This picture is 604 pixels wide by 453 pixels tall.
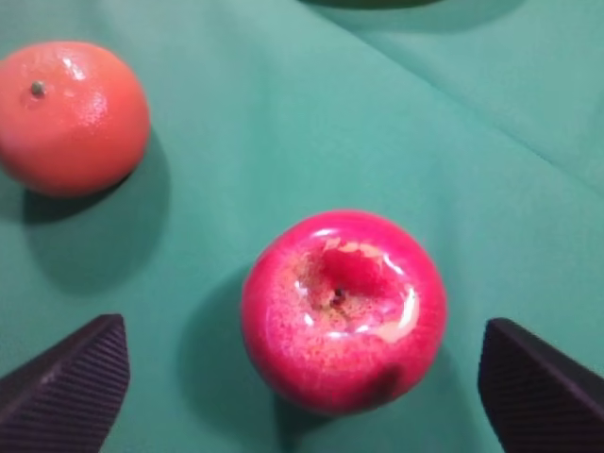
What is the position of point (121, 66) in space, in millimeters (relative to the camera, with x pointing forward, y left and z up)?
(227, 86, 73)

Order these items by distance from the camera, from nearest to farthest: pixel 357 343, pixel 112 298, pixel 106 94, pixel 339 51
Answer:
pixel 357 343
pixel 106 94
pixel 112 298
pixel 339 51

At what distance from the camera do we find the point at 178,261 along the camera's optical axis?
0.240 meters

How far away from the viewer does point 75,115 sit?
207 millimetres

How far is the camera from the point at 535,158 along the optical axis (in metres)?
0.244

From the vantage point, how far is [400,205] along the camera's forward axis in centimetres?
24.1

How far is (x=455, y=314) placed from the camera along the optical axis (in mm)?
225

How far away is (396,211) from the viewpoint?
240mm

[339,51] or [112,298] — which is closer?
[112,298]

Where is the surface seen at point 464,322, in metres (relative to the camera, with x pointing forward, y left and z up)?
(0.224, -0.076, -0.048)

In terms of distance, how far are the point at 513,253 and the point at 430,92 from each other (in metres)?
0.095

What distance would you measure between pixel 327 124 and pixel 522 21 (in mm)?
124

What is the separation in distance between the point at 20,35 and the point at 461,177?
0.885 feet

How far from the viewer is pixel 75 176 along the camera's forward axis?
0.713 feet

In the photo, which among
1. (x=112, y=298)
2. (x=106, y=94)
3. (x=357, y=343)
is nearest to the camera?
(x=357, y=343)

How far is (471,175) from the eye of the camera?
24.3 cm

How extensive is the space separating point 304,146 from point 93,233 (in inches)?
4.69

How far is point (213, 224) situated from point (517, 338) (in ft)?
0.554

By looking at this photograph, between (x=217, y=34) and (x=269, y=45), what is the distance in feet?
0.105

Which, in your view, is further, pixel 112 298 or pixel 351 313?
pixel 112 298

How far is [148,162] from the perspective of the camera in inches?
10.11

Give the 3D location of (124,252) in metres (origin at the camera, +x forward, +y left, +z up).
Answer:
(0.244, 0.091, -0.016)

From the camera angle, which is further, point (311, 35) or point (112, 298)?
point (311, 35)
